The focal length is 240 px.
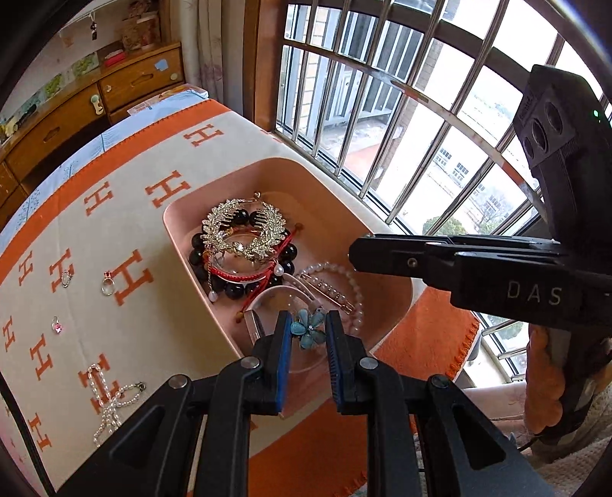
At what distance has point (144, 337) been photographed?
6.15 inches

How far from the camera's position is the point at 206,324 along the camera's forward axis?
0.562 feet

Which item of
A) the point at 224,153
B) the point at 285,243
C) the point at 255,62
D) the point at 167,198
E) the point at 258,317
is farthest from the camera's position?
the point at 255,62

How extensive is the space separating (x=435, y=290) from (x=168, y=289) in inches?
9.90

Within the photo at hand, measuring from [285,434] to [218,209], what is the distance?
0.195 meters

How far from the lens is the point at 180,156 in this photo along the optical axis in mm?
255

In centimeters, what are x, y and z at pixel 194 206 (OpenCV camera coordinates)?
(-9.5, -4.6, 18.4)

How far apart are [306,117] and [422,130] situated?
45.8 cm

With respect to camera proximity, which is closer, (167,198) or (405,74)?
(167,198)

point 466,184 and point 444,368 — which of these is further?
point 466,184

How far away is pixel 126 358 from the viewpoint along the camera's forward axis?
144 mm

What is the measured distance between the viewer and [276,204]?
0.229m

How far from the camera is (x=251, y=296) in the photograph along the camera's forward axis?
170 millimetres

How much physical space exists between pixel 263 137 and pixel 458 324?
1.071 ft

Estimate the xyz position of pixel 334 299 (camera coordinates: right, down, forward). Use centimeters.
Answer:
(2.4, 3.2, 18.6)

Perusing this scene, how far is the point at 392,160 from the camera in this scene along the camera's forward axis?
21.55 inches

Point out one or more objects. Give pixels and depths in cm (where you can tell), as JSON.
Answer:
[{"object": "pearl-set bar clip", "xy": [329, 289], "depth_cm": 18.9}, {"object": "cloth", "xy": [115, 214], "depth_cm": 20.5}, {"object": "tray", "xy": [275, 168], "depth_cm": 21.0}, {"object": "pink stone", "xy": [57, 327]}, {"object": "red cord bracelet", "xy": [245, 273]}, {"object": "small flower clip", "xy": [307, 330]}]

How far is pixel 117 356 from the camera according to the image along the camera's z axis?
14.3cm
